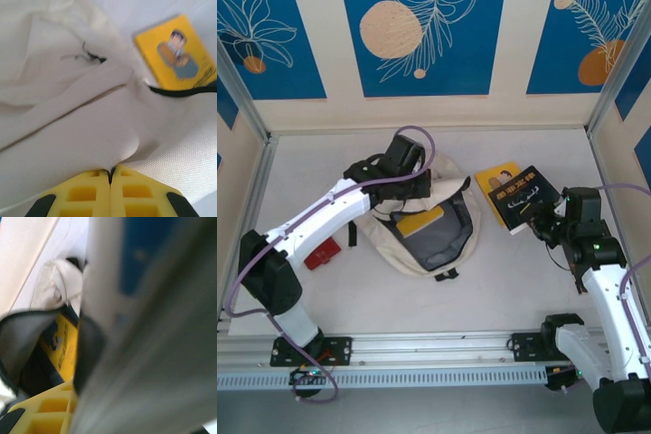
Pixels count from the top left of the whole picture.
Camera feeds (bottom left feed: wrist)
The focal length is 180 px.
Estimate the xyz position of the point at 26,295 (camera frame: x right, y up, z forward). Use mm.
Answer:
(-315, 117, 658)

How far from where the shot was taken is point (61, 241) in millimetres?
481

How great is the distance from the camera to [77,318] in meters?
0.392

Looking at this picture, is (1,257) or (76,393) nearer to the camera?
(76,393)

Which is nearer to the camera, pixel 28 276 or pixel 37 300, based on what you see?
pixel 37 300

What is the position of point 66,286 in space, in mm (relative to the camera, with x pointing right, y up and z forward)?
(-100, 92, 415)

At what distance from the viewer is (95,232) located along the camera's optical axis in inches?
14.24

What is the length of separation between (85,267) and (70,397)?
367 millimetres

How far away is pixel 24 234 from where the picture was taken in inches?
20.73

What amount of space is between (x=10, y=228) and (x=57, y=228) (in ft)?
0.466

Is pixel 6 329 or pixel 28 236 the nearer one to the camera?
pixel 6 329

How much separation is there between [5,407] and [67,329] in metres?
0.204

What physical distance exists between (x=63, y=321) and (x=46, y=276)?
0.133 m

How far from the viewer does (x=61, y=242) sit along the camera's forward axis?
0.482 metres

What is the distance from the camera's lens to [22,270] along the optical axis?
0.646 meters

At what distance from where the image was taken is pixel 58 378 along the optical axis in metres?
0.433

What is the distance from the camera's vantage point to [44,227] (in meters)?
0.530
